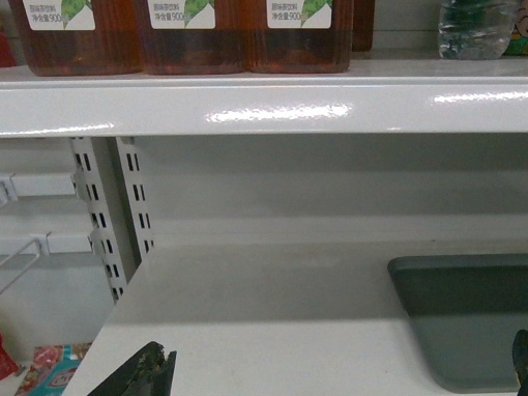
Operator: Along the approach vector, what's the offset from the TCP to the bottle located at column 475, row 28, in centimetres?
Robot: The remaining forward travel before the fingers are even with the bottle located at column 475, row 28 is 36.0 centimetres.
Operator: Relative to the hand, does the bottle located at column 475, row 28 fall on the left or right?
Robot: For alignment with the bottle located at column 475, row 28, the direction of travel is right.
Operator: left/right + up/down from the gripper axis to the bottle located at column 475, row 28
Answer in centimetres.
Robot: The in-plane displacement from the gripper axis to the bottle located at column 475, row 28 amounts to 15.2 centimetres right and 5.4 centimetres up.
